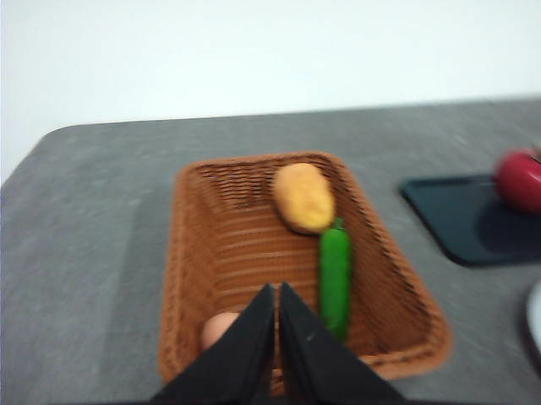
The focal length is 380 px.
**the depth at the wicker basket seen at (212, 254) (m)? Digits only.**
0.393

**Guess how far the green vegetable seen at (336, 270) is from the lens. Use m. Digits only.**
0.340

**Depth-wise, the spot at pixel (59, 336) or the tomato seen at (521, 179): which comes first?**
spot at pixel (59, 336)

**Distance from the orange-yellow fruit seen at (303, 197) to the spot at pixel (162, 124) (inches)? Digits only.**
16.2

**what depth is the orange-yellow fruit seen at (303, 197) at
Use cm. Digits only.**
39.3

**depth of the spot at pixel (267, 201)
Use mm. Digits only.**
470

